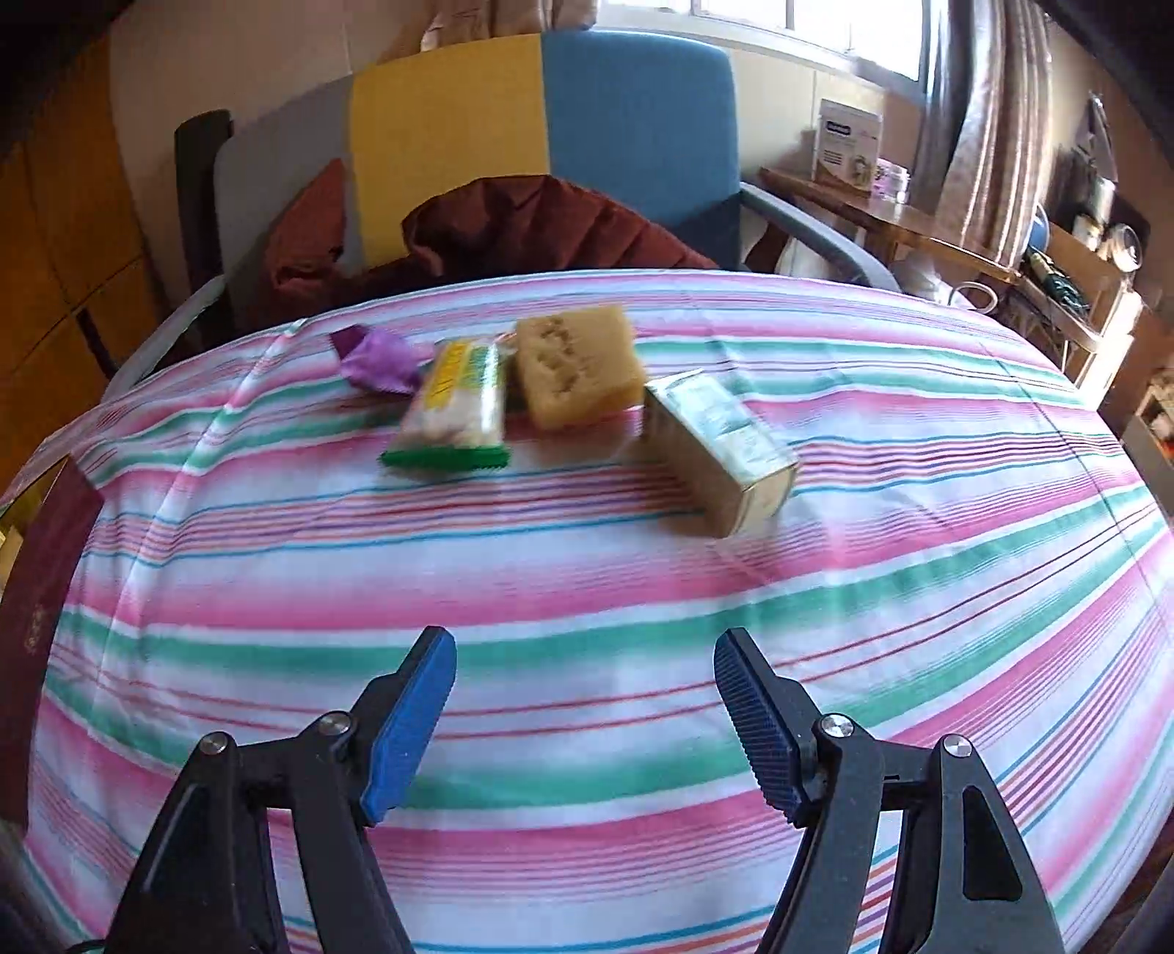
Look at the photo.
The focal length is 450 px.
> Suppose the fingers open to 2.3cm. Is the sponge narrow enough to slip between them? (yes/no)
No
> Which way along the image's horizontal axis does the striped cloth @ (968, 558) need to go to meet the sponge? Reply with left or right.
Left
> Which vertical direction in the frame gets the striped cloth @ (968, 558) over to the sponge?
Up
